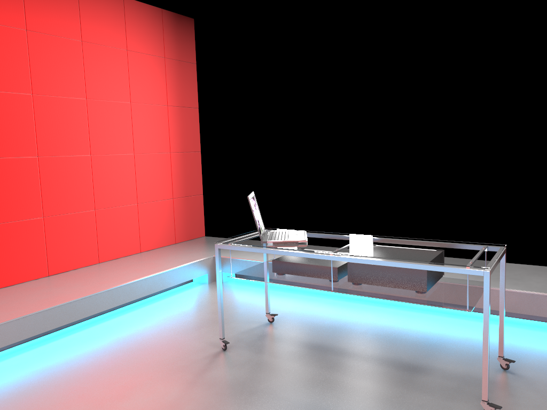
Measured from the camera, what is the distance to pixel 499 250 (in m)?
2.39

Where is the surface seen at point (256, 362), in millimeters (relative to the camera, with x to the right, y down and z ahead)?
(-99, 925, 2776)

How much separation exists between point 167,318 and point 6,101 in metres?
2.08

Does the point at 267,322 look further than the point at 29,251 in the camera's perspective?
No

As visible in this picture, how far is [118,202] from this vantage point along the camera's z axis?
179 inches

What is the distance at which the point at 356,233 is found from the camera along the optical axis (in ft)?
15.0

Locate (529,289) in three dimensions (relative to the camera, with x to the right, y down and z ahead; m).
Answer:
(1.72, 0.56, 3.18)

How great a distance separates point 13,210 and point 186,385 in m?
2.16

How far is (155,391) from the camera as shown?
2478 mm

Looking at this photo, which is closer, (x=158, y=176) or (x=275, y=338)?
(x=275, y=338)

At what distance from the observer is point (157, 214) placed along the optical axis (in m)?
4.99

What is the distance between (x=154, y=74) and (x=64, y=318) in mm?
2697

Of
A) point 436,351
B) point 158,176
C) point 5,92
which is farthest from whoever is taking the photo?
point 158,176

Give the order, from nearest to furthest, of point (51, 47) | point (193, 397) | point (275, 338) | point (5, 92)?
1. point (193, 397)
2. point (275, 338)
3. point (5, 92)
4. point (51, 47)

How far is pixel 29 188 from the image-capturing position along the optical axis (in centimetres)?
381

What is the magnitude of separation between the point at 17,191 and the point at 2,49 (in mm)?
1086

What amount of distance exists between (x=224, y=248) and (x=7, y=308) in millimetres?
1556

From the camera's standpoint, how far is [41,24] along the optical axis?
12.7ft

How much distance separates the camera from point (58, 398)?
244 centimetres

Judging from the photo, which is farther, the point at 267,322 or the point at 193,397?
the point at 267,322

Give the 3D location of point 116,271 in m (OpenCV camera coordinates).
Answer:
(-1.35, 0.57, 4.07)

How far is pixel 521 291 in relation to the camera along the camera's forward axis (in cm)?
312

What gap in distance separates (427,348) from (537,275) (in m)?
1.22
